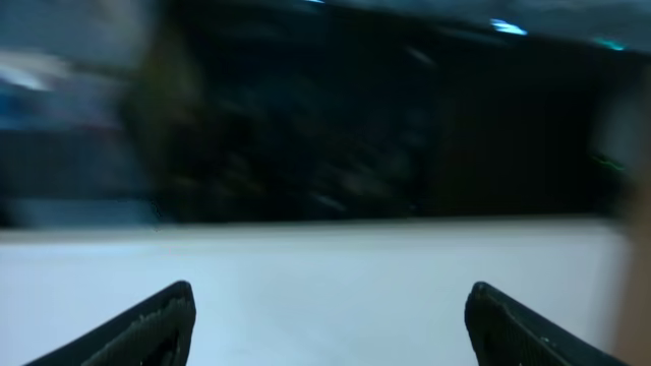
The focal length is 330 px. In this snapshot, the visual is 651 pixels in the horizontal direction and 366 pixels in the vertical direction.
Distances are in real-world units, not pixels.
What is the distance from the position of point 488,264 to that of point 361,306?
31.7cm

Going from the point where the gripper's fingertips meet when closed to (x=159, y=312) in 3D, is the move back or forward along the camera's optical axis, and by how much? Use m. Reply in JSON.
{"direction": "back", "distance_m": 0.018}

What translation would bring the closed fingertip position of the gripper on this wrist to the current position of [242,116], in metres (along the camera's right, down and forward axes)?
(-0.153, -0.154, 0.501)

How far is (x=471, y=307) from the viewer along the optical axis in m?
0.093

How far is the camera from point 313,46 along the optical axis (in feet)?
1.967

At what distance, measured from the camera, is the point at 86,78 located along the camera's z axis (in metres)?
0.522

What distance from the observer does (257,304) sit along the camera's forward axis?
628 mm

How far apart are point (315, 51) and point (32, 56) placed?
1.451ft

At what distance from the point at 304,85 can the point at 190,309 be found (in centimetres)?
55.9

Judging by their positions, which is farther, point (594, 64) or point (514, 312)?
point (594, 64)

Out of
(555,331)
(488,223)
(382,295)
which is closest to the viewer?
(555,331)

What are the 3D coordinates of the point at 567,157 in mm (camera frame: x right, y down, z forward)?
(567, -62, 776)

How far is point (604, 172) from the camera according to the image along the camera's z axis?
81.3cm

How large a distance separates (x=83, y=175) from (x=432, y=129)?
64.9 centimetres

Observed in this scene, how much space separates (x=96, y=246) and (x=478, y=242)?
2.452ft

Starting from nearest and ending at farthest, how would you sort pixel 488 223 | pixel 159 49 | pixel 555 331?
pixel 555 331 → pixel 159 49 → pixel 488 223

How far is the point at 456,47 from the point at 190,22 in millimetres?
496

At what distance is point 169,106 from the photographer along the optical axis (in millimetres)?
562

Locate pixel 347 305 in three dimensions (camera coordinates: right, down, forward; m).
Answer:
(0.040, 0.252, 0.679)

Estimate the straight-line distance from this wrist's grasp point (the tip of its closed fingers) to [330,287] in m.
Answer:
0.592

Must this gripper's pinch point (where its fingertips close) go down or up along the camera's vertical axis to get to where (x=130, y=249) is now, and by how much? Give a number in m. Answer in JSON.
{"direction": "down", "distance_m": 0.078}

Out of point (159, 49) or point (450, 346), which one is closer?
point (159, 49)

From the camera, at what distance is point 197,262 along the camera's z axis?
584 millimetres

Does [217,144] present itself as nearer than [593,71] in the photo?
Yes

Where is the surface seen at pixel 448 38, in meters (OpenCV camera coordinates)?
(0.237, -0.286, 0.647)

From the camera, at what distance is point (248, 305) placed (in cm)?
62.3

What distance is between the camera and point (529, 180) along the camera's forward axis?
768 millimetres
